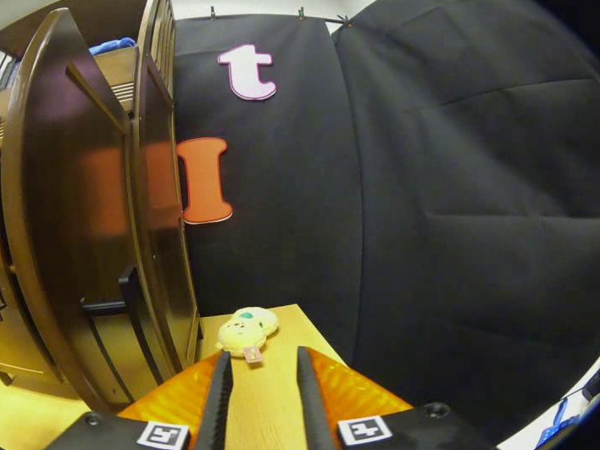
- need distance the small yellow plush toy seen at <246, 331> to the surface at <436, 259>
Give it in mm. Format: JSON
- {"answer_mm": 648}
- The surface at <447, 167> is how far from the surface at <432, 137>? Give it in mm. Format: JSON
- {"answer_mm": 123}
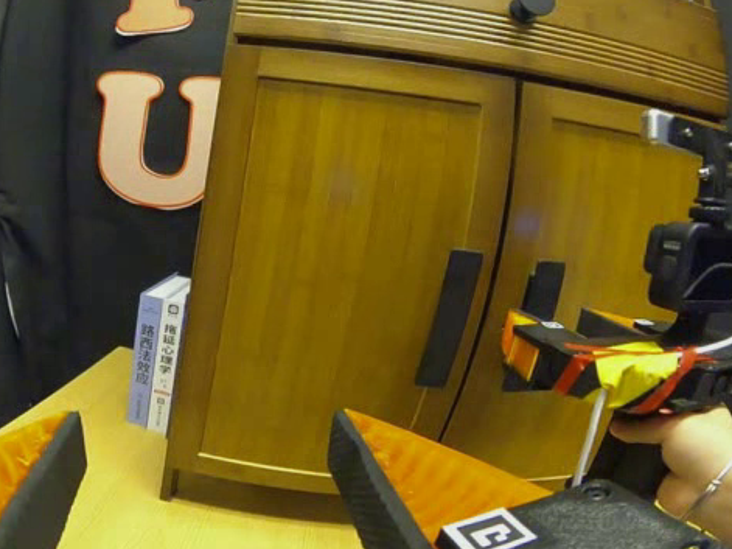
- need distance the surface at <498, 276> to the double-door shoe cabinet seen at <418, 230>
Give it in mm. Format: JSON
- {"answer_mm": 98}
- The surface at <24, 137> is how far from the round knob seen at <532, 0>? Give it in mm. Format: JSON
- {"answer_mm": 1030}
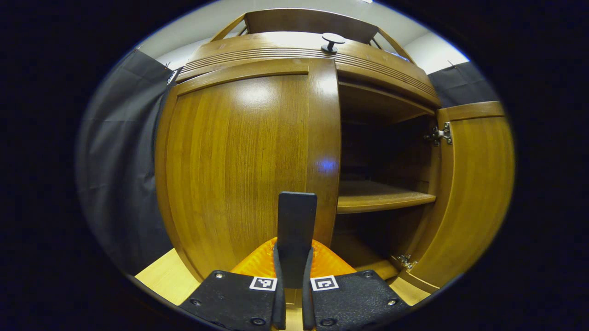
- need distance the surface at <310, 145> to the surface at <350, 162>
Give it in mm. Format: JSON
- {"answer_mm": 395}
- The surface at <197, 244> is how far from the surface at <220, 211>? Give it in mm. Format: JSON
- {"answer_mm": 106}
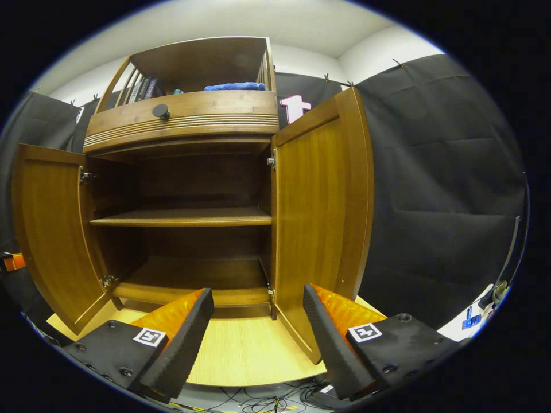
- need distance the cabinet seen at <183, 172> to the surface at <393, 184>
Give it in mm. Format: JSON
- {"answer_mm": 1117}
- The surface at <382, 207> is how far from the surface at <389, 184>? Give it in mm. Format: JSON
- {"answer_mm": 167}
